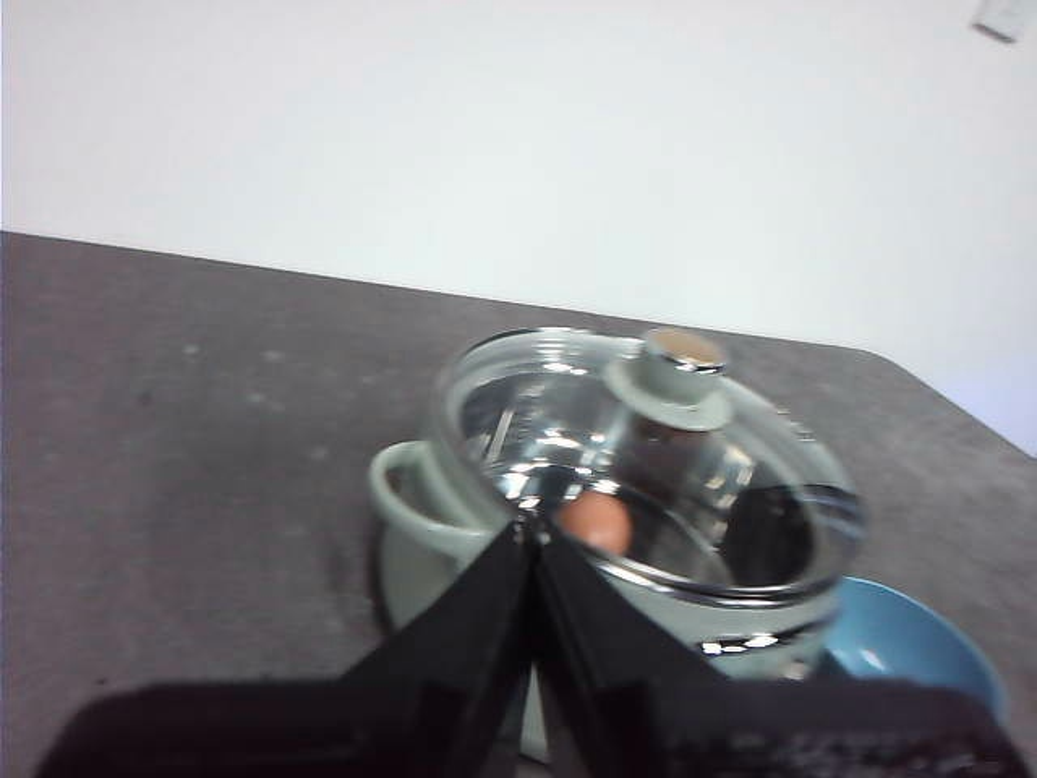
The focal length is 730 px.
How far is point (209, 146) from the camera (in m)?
0.715
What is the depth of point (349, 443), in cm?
55.3
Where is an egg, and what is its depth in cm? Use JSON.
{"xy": [597, 524], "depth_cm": 40.7}
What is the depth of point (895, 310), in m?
1.148
